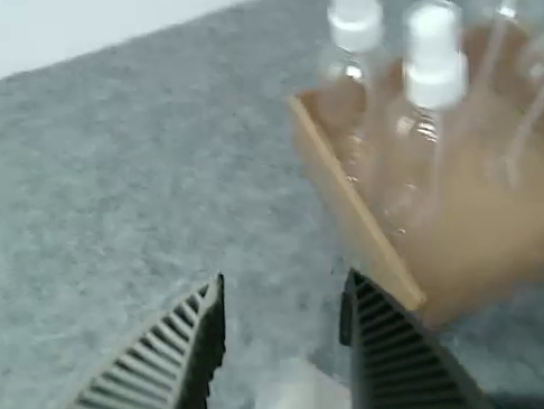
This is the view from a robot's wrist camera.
* **nearer to lens (point (95, 276) / point (91, 84)):** Point (95, 276).
* **nearer to lens (point (75, 91) / point (525, 347)):** Point (525, 347).
* **nearer to lens (point (252, 286) / point (2, 21)):** Point (252, 286).
* **distance from camera to point (171, 220):** 0.371 m.
